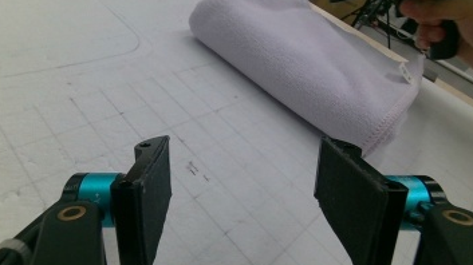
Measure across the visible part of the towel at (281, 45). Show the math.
Actual span ≈ 18.4 cm
Endpoints: (199, 1), (405, 111)
Span in pixels = √((405 − 199)² + (111 − 1)²) = 234 px
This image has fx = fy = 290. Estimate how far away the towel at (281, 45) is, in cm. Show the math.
Depth = focal length × actual span / span in pixels = 290 × 18.4 / 234 = 22.8 cm
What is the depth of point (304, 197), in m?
0.170
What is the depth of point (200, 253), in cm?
12.9
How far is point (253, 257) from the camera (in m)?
0.135
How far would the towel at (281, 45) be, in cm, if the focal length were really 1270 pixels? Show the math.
Depth = focal length × actual span / span in pixels = 1270 × 18.4 / 234 = 99.9 cm
